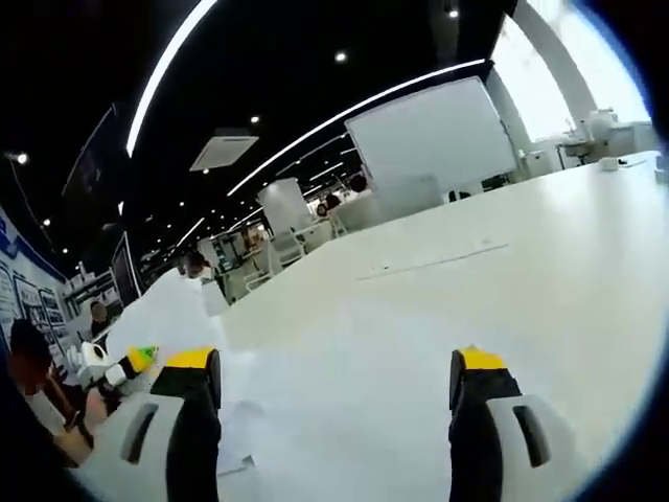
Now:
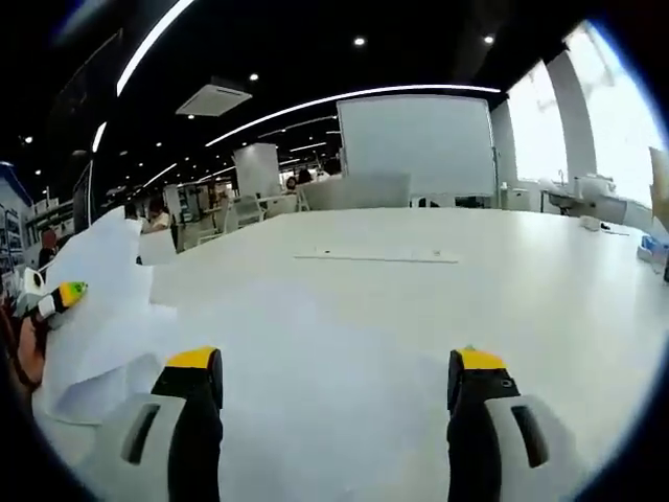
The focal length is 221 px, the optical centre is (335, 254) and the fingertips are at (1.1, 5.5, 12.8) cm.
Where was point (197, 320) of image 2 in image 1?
[280, 360]
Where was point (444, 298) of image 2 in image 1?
[501, 284]
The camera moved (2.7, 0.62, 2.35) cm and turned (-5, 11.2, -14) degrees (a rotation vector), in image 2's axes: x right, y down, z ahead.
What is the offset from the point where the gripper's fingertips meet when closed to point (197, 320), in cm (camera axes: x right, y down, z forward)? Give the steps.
Same point in image 1: (280, 360)
Lens distortion: too large to triangulate
Depth ~ 23.3 cm
Right of the camera ~ -17.7 cm
Down from the camera ~ 8.5 cm
From the fingertips = (right, down, depth) - fingertips = (-17.7, 8.5, 23.3) - (1.1, 5.5, 12.8) = (-18.8, 3.0, 10.5) cm
Is that point where the fingertips would close? no
